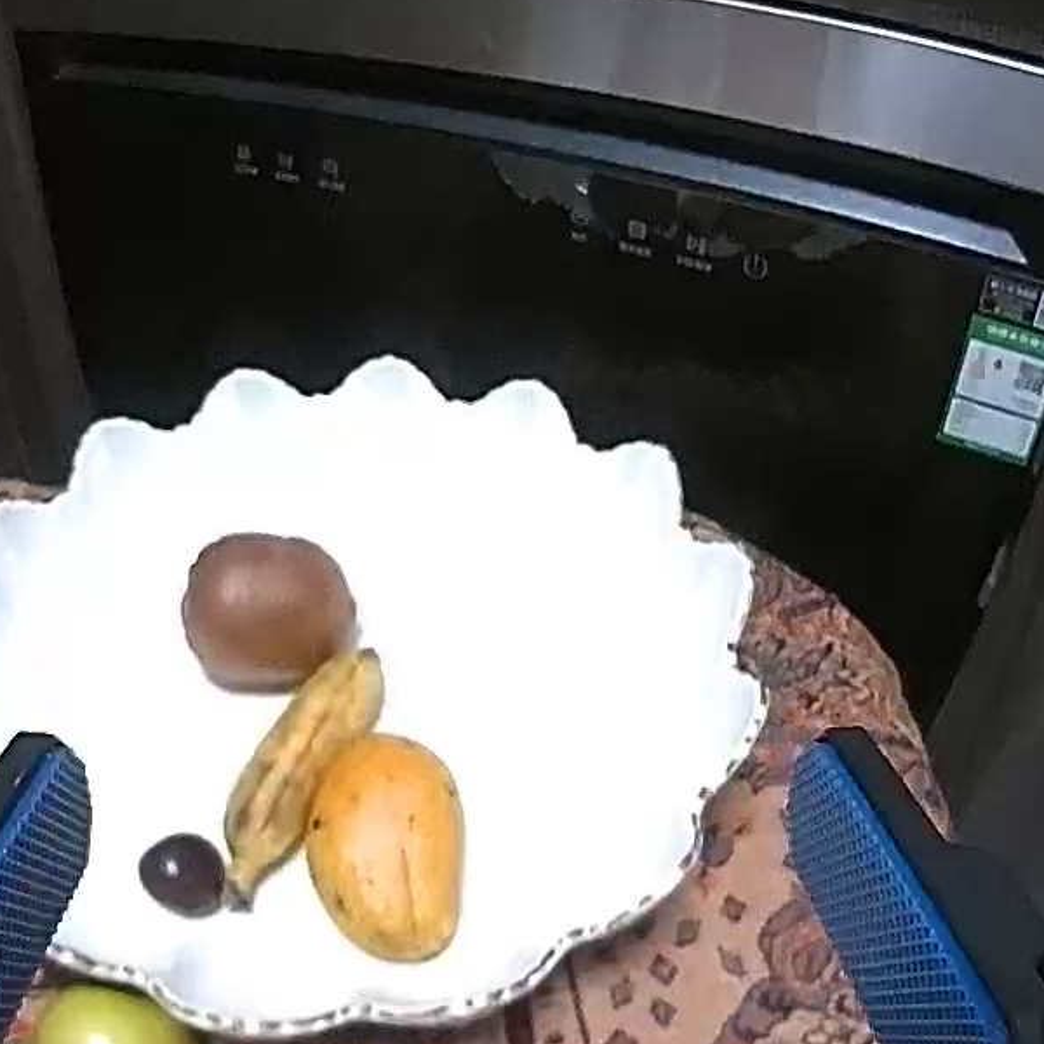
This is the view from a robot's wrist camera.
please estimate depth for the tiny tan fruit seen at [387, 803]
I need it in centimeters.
The depth is 32.0 centimeters.
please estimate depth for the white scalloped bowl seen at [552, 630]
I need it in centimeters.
The depth is 40.9 centimeters.
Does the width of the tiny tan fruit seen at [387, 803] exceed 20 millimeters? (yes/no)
Yes
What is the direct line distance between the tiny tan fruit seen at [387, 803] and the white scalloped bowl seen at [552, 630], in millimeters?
~114 millimeters
